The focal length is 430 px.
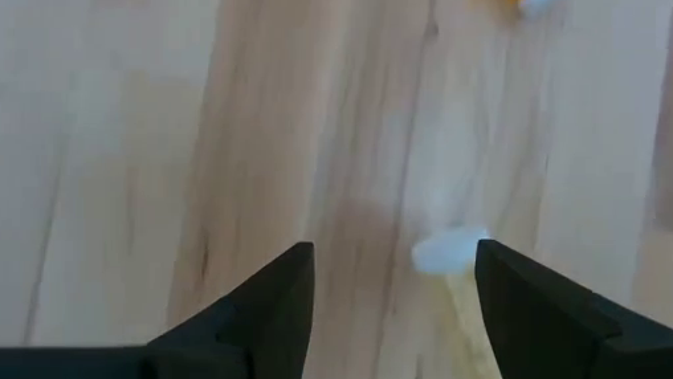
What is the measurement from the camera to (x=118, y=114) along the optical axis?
0.152 m

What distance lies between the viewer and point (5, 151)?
14.9 cm

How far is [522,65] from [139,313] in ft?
0.553

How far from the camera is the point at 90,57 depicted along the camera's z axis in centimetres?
15.1

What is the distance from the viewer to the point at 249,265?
0.156 metres

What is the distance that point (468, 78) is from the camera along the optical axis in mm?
163

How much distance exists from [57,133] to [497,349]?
6.02 inches

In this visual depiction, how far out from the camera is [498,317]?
0.291 feet

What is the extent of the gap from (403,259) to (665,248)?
0.108 metres

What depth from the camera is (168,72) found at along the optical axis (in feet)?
0.503

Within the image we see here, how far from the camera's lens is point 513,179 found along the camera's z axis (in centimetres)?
16.4

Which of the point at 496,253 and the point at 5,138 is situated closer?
the point at 496,253

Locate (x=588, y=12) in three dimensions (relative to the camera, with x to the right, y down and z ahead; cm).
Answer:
(10.0, -7.0, 16.7)

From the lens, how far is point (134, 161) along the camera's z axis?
0.152 m

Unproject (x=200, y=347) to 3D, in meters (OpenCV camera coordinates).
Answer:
(-0.019, 0.022, 0.060)

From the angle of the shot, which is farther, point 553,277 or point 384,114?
point 384,114

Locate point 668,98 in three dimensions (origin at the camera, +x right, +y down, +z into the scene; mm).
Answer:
(134, -37, 169)

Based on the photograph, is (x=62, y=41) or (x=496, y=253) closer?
(x=496, y=253)

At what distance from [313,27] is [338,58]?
0.015 m

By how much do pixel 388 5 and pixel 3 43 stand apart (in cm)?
13.6

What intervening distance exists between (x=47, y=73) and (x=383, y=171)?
0.403 ft
